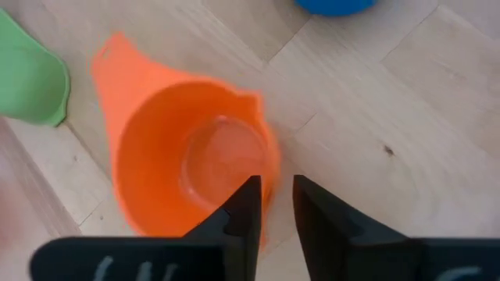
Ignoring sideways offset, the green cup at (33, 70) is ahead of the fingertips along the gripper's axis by 4 inches.
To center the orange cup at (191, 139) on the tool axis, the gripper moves 2 inches left and 0 inches up.
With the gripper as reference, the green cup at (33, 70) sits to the left.
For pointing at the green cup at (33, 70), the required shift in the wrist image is up.
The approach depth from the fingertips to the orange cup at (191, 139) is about 2 inches.
